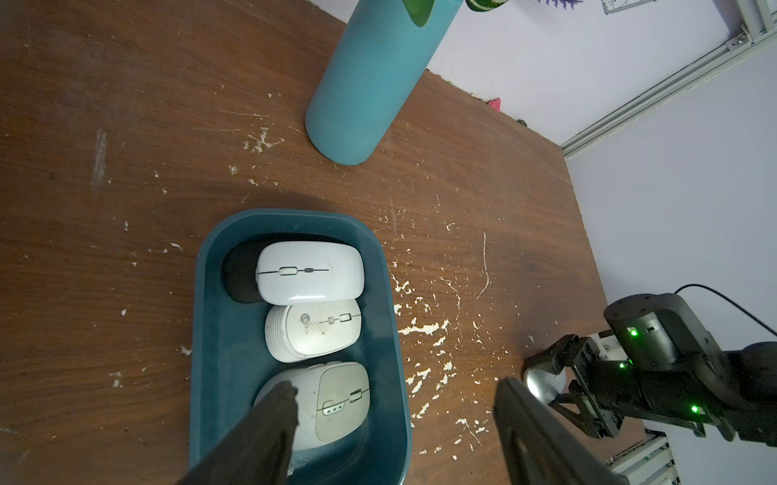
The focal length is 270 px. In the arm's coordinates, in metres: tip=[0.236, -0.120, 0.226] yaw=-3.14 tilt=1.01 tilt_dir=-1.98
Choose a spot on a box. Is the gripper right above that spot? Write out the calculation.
Box: at (218, 344)
Where the gripper would land: (270, 377)
Offset right in the image ≈ -0.049 m
Offset up in the image ≈ 0.025 m
Image right, in the arm's axes = (cos(yaw), sin(yaw)) = (cos(-3.14), sin(-3.14)) = (-1.000, -0.002)
Image up, in the arm's axes = (-sin(yaw), cos(yaw)) = (0.002, -1.000)
Move = offset right × image right + offset up × image up = -0.049 × (-1.000, -0.002) + 0.025 × (0.002, -1.000) = (0.049, -0.025) m
New position = tip + move = (0.236, -0.120) + (0.049, -0.025) = (0.285, -0.145) m
Distance to move = √(0.049² + (-0.025)²) = 0.055 m
Lined up (within 0.02 m)? 0.055 ≥ 0.02, so no
